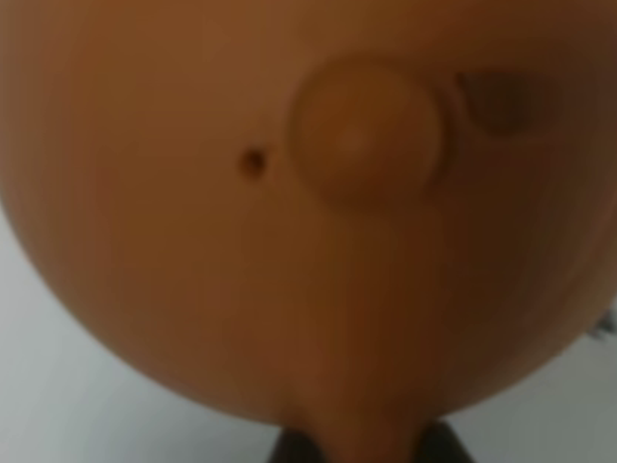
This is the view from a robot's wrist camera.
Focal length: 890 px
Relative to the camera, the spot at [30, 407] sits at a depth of one hundred eighty-five millimetres.
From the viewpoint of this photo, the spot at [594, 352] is two hundred nineteen millimetres away.
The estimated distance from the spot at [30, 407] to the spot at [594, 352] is one hundred thirty-two millimetres.
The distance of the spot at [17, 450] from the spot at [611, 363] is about one hundred forty millimetres.
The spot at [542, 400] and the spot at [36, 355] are one hundred eighteen millimetres apart.
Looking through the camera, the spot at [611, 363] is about two hundred twenty millimetres away.
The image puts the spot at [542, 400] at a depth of two hundred seventeen millimetres.
